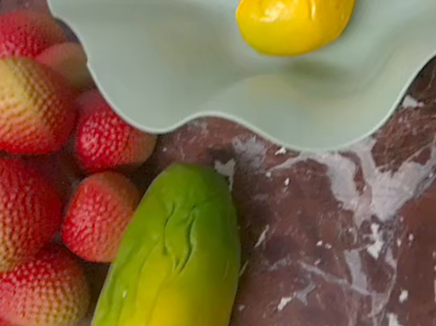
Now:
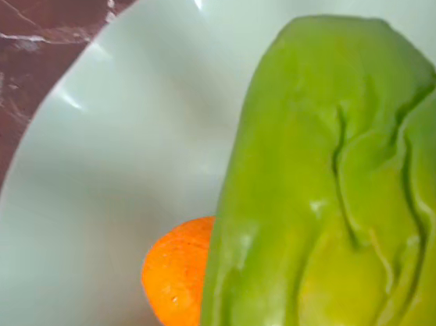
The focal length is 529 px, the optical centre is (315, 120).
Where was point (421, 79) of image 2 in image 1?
moved
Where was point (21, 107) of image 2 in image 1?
out of view
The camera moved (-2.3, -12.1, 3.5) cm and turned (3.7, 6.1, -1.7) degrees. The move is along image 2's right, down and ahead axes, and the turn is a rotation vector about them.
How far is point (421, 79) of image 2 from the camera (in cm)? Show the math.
Same point in image 1: it moved, so can't triangulate
Depth ~ 8.4 cm
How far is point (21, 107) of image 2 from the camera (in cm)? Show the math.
Same point in image 1: out of view, so can't triangulate
Depth ~ 29.1 cm
